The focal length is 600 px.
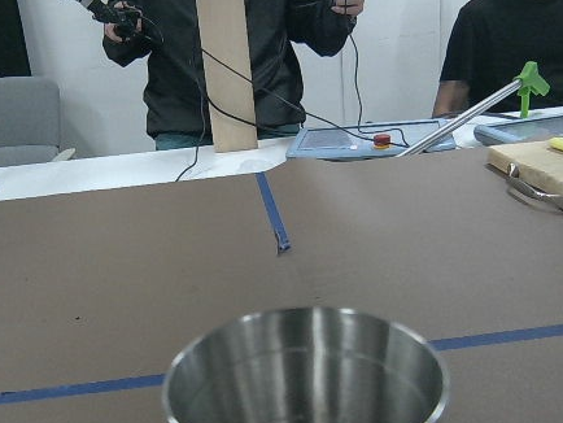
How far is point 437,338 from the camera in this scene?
33.1cm

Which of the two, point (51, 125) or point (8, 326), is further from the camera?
point (51, 125)

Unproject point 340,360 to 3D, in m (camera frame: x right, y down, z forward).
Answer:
(0.012, 0.030, 0.121)

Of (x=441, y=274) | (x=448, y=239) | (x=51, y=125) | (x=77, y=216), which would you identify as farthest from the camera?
(x=51, y=125)

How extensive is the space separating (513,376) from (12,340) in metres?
0.287

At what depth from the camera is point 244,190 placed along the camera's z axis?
0.632 meters

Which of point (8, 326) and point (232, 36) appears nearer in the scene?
point (8, 326)

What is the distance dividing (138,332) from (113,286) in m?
0.078

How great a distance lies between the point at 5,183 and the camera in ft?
3.908

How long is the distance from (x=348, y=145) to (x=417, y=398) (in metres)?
1.022

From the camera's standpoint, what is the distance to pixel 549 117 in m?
1.180

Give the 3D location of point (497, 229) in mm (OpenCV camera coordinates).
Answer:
(167, 14, 474)

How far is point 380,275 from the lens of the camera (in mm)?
410

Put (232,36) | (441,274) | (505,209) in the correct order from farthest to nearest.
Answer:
(232,36) → (505,209) → (441,274)

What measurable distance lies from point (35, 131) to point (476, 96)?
151.7 centimetres

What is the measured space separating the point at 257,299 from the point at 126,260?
0.137 metres

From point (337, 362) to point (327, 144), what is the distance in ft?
3.405

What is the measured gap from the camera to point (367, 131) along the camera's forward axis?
3.910ft

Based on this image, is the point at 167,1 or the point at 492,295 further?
the point at 167,1

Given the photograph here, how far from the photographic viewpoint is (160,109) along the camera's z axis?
62.51 inches

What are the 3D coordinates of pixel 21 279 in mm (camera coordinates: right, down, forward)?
(-200, 52, 454)

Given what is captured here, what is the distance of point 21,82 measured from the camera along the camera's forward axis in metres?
2.139

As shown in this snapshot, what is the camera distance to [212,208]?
0.583 metres
